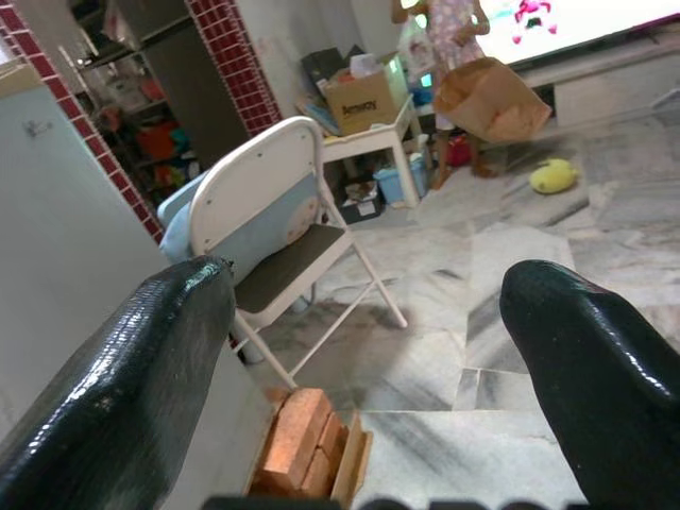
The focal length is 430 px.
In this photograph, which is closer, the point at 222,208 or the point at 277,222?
the point at 222,208

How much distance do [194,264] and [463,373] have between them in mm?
1169

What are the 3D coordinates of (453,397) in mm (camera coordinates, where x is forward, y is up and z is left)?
(1102, -368, -286)

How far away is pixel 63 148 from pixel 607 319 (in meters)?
0.755

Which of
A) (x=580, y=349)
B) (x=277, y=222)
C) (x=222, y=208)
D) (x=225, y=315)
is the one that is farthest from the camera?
(x=277, y=222)

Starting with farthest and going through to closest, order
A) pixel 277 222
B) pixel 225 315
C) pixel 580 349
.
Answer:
pixel 277 222, pixel 225 315, pixel 580 349

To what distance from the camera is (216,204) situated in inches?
35.29

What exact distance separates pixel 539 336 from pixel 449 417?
1.074m

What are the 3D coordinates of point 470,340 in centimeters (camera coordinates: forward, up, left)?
(123.6, -24.8, -37.0)

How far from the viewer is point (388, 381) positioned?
121.9 centimetres

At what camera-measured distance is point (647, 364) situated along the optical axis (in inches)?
2.39

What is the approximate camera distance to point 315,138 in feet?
3.535

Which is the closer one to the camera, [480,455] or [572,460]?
[572,460]

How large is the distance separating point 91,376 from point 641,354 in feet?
0.253

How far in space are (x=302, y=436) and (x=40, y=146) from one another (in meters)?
0.719

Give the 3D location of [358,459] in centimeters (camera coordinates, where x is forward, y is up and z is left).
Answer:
(104.3, -49.8, -4.2)

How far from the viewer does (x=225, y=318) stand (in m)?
0.098

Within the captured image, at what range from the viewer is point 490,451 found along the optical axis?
0.956 metres

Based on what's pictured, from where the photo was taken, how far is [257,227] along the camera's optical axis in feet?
3.488

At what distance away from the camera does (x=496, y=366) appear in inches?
44.66

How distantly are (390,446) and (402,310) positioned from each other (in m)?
0.491

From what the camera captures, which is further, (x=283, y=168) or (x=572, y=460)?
(x=283, y=168)

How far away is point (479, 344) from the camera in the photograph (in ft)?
3.984
